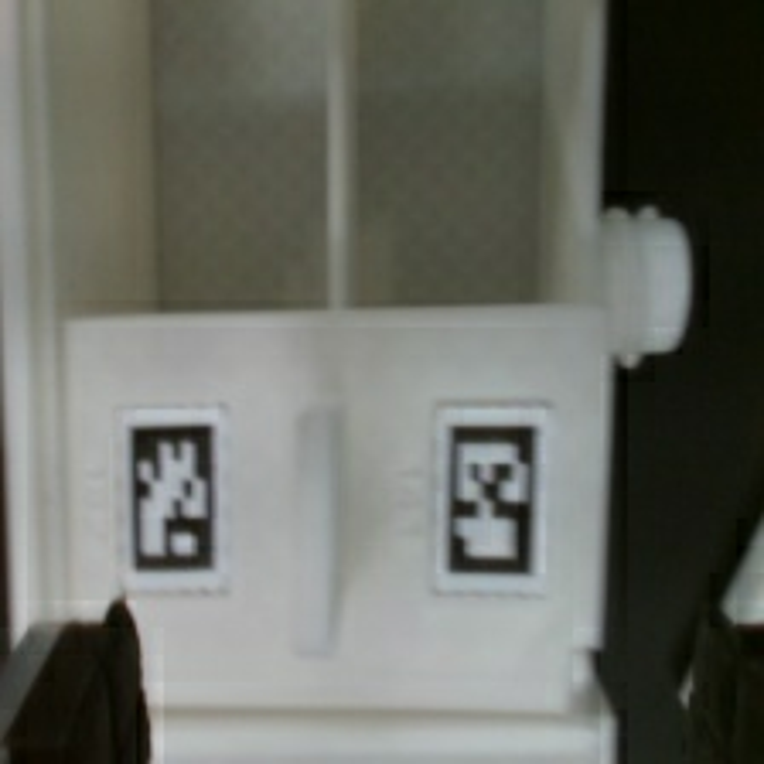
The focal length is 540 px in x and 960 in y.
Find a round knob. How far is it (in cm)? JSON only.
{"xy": [642, 274], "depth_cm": 13.5}
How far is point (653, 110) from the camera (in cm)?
17.1
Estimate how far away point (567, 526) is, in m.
0.12
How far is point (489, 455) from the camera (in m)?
0.12
